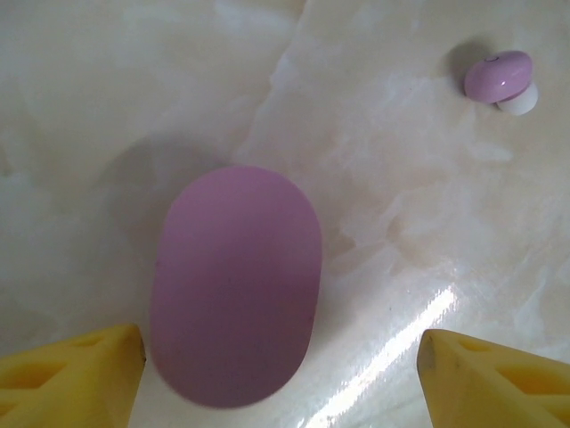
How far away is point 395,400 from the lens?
4.75 inches

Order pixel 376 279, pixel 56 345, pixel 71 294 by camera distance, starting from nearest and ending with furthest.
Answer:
pixel 56 345
pixel 71 294
pixel 376 279

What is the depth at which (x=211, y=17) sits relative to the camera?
0.103 meters

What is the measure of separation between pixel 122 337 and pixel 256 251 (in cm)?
3.8

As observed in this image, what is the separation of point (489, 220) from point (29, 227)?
5.82 inches

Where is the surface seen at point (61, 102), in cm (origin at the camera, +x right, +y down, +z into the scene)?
(-5.9, -3.1, 9.5)

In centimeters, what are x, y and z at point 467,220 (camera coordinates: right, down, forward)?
(6.7, 0.1, 12.4)

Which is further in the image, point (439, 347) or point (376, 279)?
point (376, 279)

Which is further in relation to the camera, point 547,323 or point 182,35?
point 547,323

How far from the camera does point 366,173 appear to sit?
0.115 metres

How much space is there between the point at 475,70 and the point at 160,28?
4.01 inches

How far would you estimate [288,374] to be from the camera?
0.282 feet

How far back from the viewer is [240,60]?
0.105 m

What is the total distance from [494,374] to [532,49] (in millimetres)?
122

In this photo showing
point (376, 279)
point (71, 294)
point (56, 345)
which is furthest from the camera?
point (376, 279)

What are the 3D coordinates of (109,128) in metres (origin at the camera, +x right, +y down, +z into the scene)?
(-0.047, -0.025, 0.098)

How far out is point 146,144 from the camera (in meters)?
0.100

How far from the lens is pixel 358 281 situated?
0.381 feet

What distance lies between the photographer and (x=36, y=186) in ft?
0.309

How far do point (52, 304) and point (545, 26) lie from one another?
0.190 metres

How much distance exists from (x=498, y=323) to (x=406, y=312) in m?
0.039

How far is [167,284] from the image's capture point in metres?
0.079

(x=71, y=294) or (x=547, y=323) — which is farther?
(x=547, y=323)
